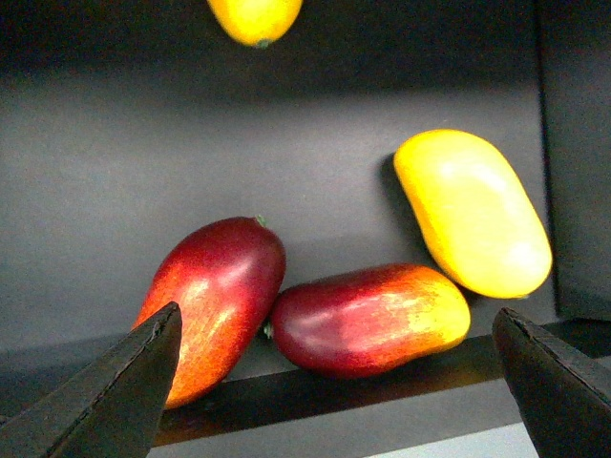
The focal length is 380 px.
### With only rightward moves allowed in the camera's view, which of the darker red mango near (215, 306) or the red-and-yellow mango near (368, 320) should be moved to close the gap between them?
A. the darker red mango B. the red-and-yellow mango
A. the darker red mango

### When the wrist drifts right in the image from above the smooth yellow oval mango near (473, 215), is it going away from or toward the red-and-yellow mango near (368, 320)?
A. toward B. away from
B. away from

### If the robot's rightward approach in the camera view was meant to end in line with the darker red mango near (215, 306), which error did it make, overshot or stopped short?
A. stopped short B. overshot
B. overshot

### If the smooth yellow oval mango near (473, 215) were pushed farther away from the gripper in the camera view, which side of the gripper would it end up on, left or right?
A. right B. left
A. right

